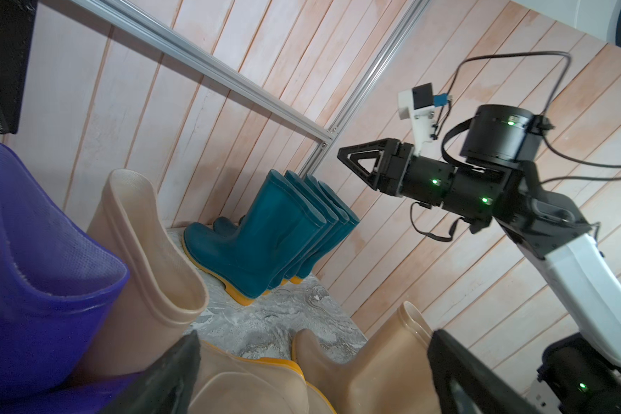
Two claims: the dark teal rain boot at (243, 258) is to the left of the beige boot at (382, 382), or the dark teal rain boot at (243, 258) is to the right of the beige boot at (382, 382), from the camera's view. Which direction appears in the false claim: right or left?
[A] right
[B] left
Answer: A
In which direction, rightward or leftward from the camera, would a sideways sweep of the beige boot at (382, 382) bring it into contact with the dark teal rain boot at (243, 258)?
[A] rightward
[B] leftward
Answer: B
